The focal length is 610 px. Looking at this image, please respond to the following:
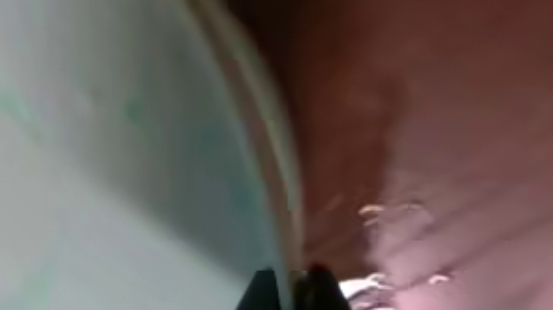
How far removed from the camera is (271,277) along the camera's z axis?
0.292ft

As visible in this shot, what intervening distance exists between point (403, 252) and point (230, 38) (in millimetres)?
86

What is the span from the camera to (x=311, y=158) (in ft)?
0.636

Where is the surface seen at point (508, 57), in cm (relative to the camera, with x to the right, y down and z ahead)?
(6.7, -2.8, 17.3)

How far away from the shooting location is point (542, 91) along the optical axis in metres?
0.173

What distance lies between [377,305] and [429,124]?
6.2 centimetres

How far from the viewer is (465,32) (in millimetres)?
173

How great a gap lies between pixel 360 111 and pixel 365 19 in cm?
2.8

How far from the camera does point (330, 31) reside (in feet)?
0.595

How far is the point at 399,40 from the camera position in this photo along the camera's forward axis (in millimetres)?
178

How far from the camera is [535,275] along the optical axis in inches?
7.44

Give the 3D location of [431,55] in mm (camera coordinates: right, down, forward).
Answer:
(46, -29, 177)

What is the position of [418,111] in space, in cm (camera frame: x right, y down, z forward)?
(4.3, -1.3, 18.3)

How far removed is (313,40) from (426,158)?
0.050m

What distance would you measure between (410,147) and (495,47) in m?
0.038

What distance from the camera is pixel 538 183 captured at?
0.593 ft

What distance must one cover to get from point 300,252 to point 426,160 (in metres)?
0.051

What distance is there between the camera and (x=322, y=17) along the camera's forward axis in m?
0.181
